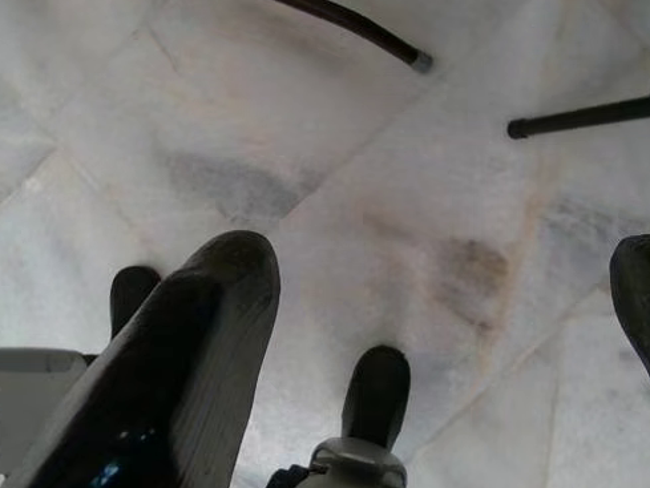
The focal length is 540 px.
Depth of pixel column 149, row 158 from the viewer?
70.3 cm.
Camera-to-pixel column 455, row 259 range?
64.9 cm.
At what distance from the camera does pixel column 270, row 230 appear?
67.9 cm.
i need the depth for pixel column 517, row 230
64.2 cm.
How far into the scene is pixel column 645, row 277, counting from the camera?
8.4 cm.
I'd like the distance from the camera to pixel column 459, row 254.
64.9 cm.
